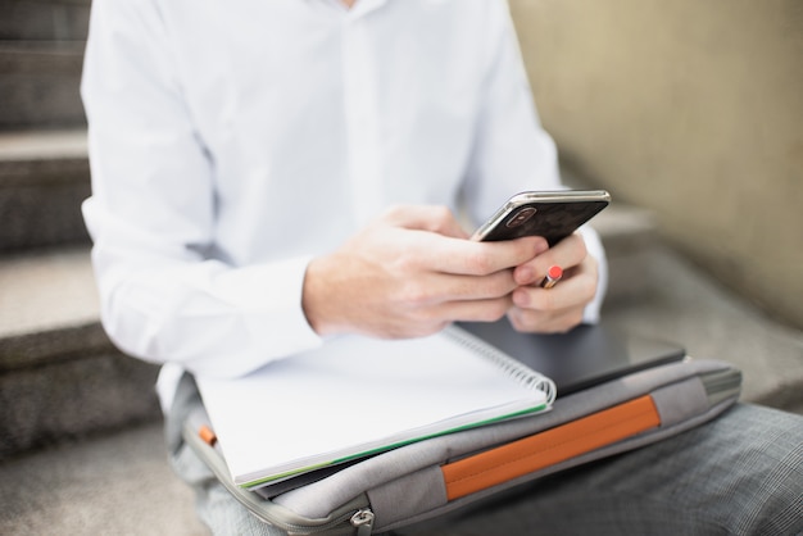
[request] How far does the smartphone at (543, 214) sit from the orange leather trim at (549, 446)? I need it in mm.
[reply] 156
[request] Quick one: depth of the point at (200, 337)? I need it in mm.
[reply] 562
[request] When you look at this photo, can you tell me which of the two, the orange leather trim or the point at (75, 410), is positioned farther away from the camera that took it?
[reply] point at (75, 410)
